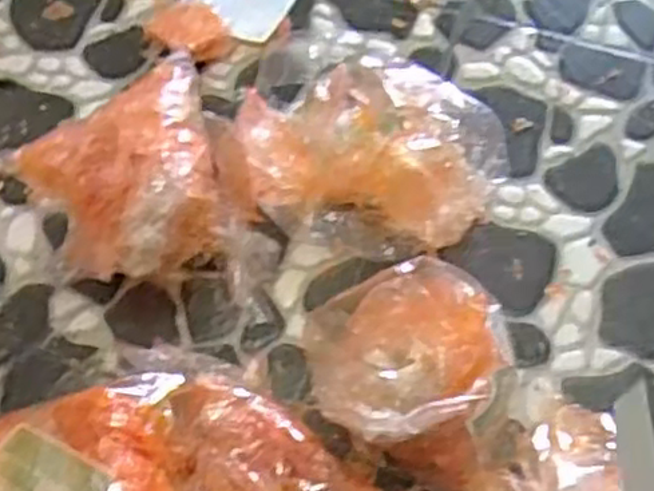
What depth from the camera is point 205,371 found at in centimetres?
55.6

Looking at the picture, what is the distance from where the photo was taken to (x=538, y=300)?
609mm

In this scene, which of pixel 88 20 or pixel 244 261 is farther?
pixel 88 20

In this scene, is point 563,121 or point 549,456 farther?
point 563,121

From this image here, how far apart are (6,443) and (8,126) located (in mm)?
279

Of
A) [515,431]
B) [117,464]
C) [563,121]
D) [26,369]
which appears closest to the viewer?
[117,464]

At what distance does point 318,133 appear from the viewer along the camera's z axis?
0.64 m

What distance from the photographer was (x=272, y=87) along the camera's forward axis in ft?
2.21

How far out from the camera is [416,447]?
52.9cm

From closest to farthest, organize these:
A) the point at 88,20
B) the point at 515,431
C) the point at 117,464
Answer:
1. the point at 117,464
2. the point at 515,431
3. the point at 88,20

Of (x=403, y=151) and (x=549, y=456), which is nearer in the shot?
(x=549, y=456)

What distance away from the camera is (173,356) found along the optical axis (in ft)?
1.83

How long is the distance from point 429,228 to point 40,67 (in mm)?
360

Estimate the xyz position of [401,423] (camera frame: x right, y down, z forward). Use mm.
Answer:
(39, 93, 456)

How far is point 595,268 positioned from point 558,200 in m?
0.06

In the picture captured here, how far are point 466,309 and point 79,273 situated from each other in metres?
0.26

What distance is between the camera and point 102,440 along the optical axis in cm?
49.3

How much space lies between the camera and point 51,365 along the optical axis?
0.61 metres

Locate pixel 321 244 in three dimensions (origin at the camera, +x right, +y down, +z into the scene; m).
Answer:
(-0.004, -0.001, 0.632)

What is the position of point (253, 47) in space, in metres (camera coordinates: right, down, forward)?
(-0.060, -0.161, 0.716)

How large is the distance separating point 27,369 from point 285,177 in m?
0.22

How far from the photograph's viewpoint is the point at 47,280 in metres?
0.64

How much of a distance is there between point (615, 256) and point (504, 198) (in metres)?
0.09
